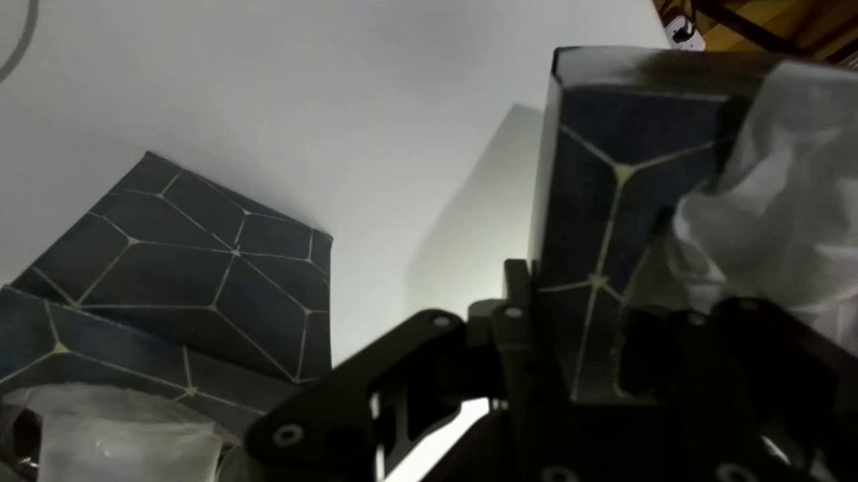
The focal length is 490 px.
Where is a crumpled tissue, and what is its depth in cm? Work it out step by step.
Location: (770, 213)
Edge pixels: (749, 296), (802, 63)
Span in the image = sqrt((802 - 749)^2 + (296 - 63)^2) = 239 px
Real span ≈ 5.6 cm
Distance from the camera = focal length * real span / span in the image = 490 * 5.6 / 239 = 11.5 cm
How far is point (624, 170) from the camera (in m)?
0.118
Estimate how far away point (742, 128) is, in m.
0.111
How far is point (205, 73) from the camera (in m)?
0.247
